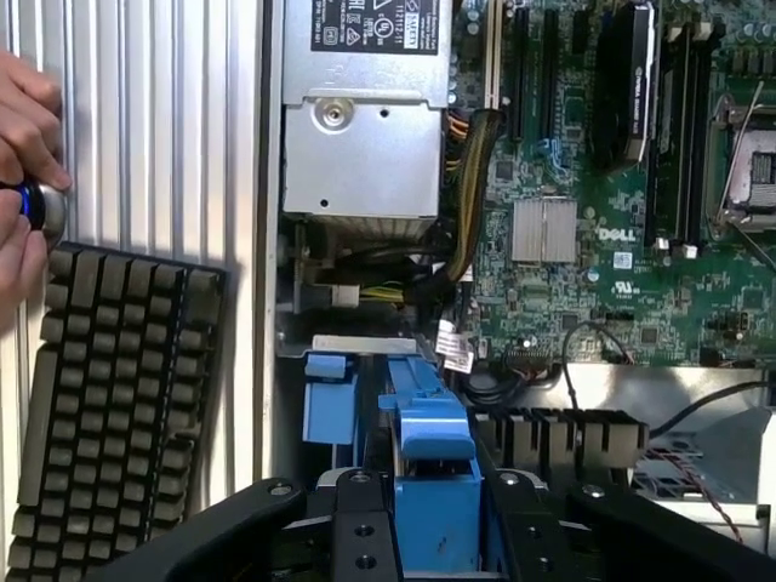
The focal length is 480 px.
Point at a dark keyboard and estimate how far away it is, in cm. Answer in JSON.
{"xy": [125, 360], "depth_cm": 33.2}
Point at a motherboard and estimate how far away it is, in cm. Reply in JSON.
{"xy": [628, 235], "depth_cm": 33.9}
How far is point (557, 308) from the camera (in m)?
0.343
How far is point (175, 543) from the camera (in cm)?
8.3
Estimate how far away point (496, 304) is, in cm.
34.3
